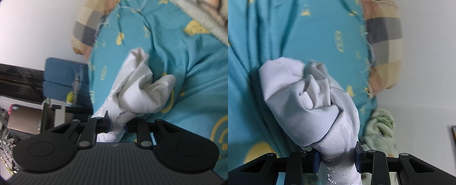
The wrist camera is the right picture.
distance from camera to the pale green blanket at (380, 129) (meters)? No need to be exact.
0.91 meters.
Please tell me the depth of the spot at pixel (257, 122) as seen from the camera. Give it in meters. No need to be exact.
0.17 meters.
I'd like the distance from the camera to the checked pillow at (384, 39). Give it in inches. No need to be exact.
38 inches.
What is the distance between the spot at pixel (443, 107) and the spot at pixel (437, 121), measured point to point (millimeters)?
253 millimeters.
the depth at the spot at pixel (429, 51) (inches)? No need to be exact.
45 inches.
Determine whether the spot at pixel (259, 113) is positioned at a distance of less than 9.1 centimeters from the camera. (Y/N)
N.
